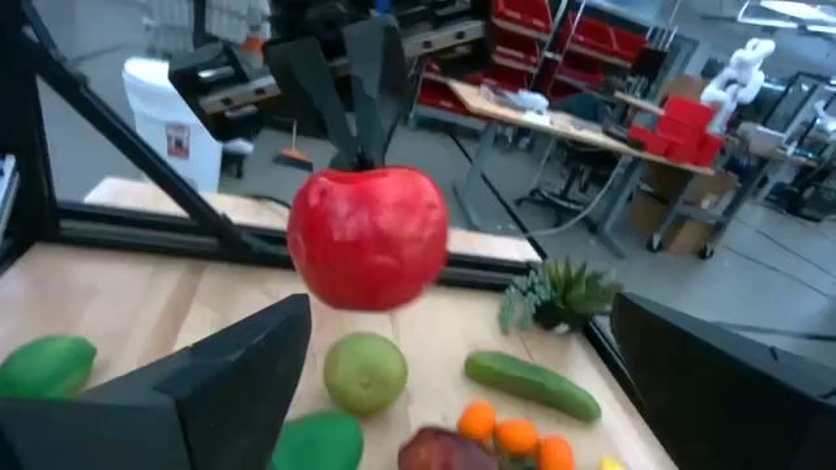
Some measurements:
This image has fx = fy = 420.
Question: To reach the dark red apple at pixel (x=367, y=223), which way would the cucumber at pixel (x=515, y=376) need to slide across the image, right or left?
Answer: left

Question: Okay, so there's the dark red apple at pixel (x=367, y=223). Is the cucumber at pixel (x=515, y=376) farther from the camera than that, or closer?
Answer: farther

Question: Compared to the cucumber at pixel (x=515, y=376), which way vertically is the dark red apple at pixel (x=367, y=223) in the image, down or up?
Answer: up

Question: Is the width of the cucumber at pixel (x=515, y=376) under 8 centimeters? Write 1 for yes and 0 for no.
Answer: 1

